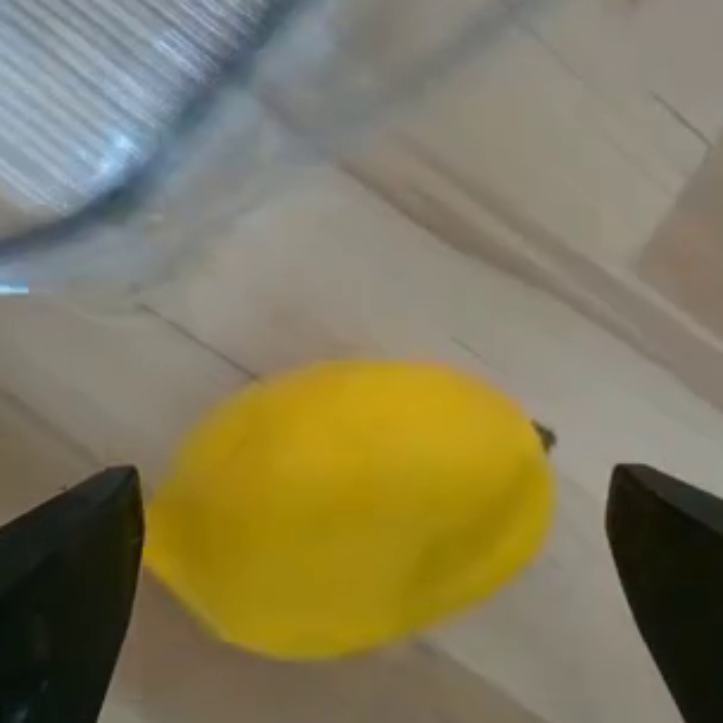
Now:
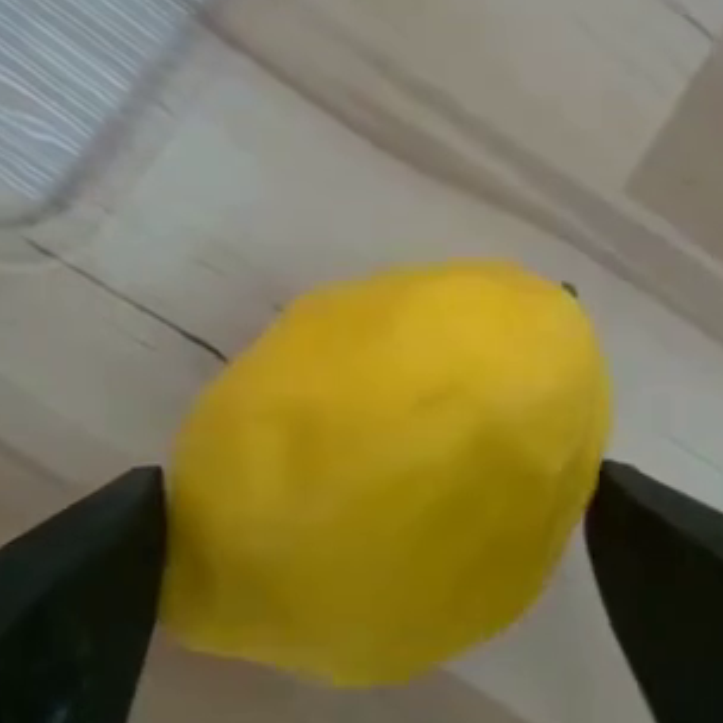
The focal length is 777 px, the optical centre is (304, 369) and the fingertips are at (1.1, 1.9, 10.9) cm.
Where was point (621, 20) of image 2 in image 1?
[632, 126]
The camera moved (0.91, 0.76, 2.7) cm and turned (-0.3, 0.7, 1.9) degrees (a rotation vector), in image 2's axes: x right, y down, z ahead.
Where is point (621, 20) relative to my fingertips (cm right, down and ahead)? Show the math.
Same point in image 1: (632, 126)
Lens distortion: small
Without the rotation = (632, 126) rotated by (0.3, -0.7, -1.9) degrees = (613, 112)
Parallax in y = 112 − 20 = 92 px
Pixels from centre = 112 − 369 = -257 px
Depth = (focal length × move down − pixels from centre × move ahead) / parallax = (777 × 0.76 − (-257) × 2.7) / 92 = (590.52 − (-693.9)) / 92 = 1284.42 / 92 = 14.0 cm
Right of the camera = (x − centre x) × depth / focal length = (621 − 304) × 14.0 / 777 = 5.7 cm
Down from the camera = (y − centre y) × depth / focal length = (20 − 369) × 14.0 / 777 = -6.3 cm
From the fingertips = (right, down, depth) − fingertips = (5.7, -6.3, 14.0) − (1.1, 1.9, 10.9) = (4.6, -8.2, 3.1) cm
Between the fingers? no
